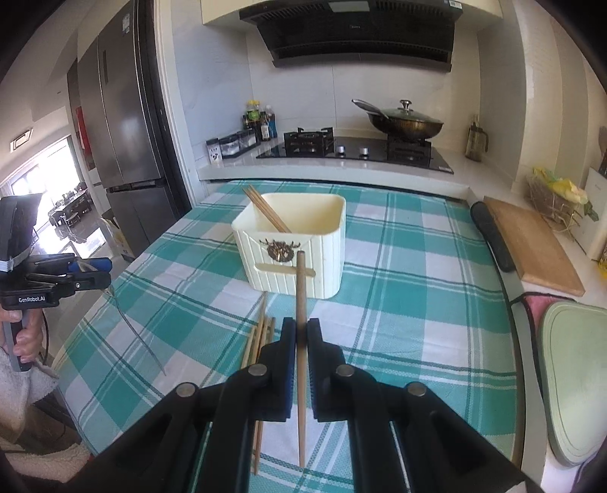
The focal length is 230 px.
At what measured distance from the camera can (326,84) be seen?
38.03 inches

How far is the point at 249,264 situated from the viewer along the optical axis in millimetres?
368

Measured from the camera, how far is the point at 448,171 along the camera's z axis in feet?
2.11

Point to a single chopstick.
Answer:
(301, 288)

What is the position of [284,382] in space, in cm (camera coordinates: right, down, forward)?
(-0.5, 4.1, 7.2)

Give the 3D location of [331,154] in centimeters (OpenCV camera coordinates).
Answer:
(12.2, -41.3, 81.6)

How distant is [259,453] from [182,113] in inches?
41.27

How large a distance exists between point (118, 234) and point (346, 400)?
7.254 ft

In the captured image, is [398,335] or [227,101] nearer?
[398,335]

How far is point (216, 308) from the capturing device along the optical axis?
0.38m

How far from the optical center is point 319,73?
0.93 m

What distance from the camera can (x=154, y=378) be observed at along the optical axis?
0.28 m

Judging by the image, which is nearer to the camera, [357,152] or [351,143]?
[357,152]

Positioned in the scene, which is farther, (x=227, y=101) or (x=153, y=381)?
(x=227, y=101)

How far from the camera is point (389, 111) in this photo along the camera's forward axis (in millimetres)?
717

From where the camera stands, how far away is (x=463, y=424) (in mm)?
43

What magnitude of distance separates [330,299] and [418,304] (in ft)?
0.49

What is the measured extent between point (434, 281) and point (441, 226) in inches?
8.39
